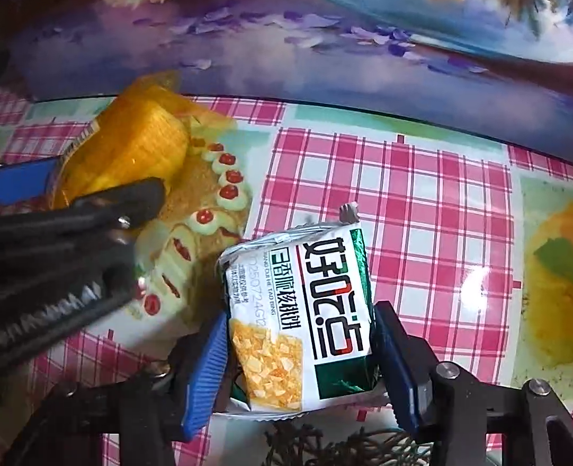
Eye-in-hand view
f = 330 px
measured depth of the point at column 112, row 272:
2.8 inches
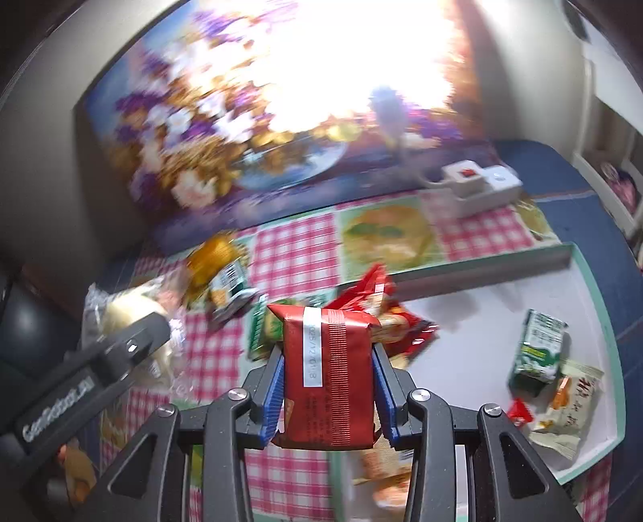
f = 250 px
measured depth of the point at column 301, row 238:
13.0 inches
